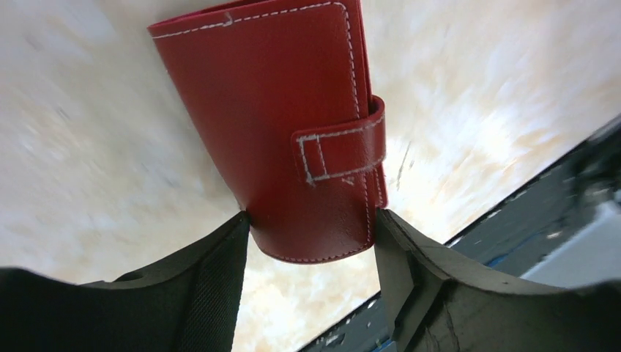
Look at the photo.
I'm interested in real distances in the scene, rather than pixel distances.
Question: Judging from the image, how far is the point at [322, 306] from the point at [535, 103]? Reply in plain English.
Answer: The distance separating the point at [322, 306] and the point at [535, 103] is roughly 21.1 centimetres.

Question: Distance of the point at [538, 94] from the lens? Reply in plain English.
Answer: In camera coordinates, the point at [538, 94] has a depth of 21.3 centimetres.

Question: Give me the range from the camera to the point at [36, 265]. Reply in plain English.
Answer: The distance from the camera to the point at [36, 265] is 14.7 centimetres.

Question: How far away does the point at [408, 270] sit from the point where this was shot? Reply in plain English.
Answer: Measured from the camera, the point at [408, 270] is 9.7 centimetres away.

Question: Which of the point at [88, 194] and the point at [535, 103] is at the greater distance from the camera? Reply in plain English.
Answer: Of the point at [88, 194] and the point at [535, 103], the one with the larger depth is the point at [535, 103].

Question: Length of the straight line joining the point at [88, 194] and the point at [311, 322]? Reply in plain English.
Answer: From the point at [88, 194] to the point at [311, 322] it is 17.8 centimetres.

